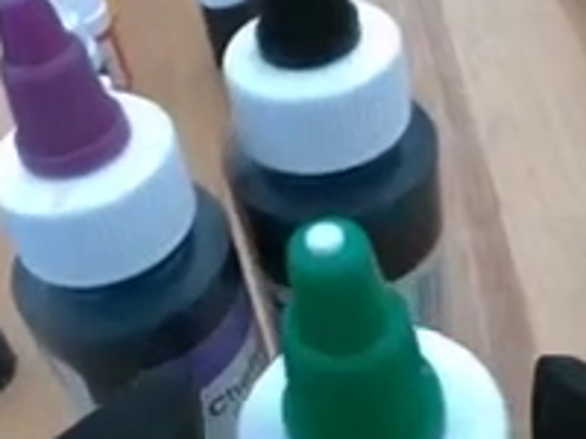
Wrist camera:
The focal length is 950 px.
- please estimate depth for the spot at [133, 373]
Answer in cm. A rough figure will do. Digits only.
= 14
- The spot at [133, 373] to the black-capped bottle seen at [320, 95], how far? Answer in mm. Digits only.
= 49
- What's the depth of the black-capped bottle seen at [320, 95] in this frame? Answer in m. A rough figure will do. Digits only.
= 0.14
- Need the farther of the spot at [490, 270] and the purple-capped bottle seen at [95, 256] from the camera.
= spot at [490, 270]
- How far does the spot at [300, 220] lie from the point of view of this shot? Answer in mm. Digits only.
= 146
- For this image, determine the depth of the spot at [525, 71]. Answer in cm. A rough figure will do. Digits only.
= 29
